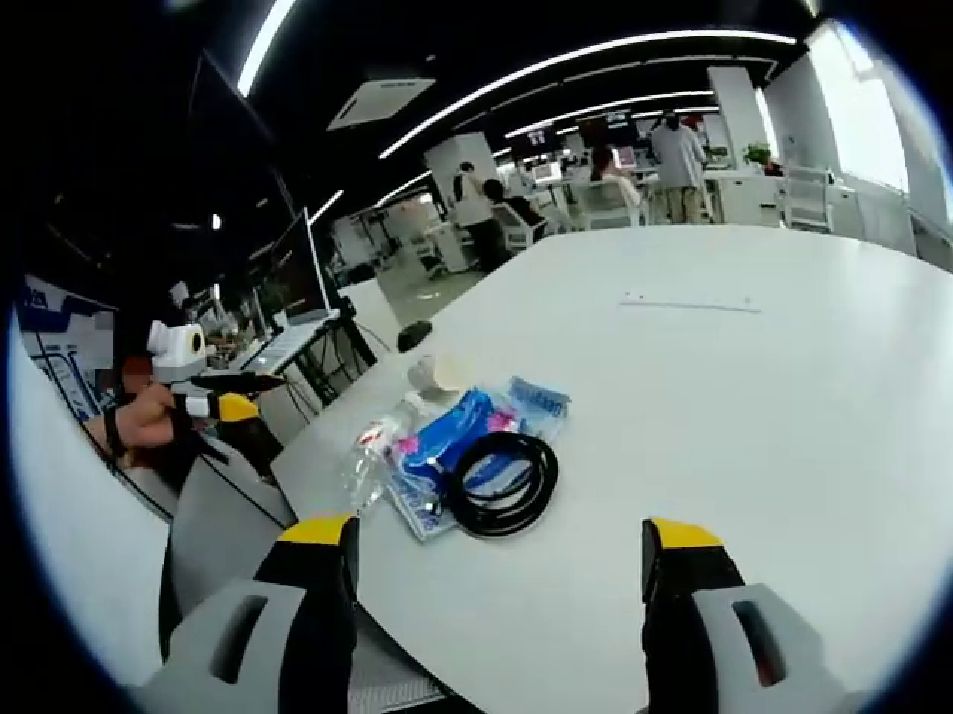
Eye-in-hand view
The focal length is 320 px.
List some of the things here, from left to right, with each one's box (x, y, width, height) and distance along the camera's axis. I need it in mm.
- computer monitor: [271, 210, 70, 114], 606 mm
- clear plastic bag: [338, 396, 82, 117], 391 mm
- black computer mouse: [396, 321, 37, 32], 673 mm
- white office chair: [401, 232, 41, 46], 4309 mm
- black coiled cable: [444, 431, 114, 106], 258 mm
- white office chair: [493, 204, 56, 47], 2839 mm
- computer monitor: [511, 126, 50, 35], 2847 mm
- computer monitor: [532, 162, 31, 22], 3160 mm
- white office chair: [573, 181, 69, 50], 2268 mm
- computer monitor: [606, 110, 24, 19], 2230 mm
- computer monitor: [612, 146, 24, 22], 2432 mm

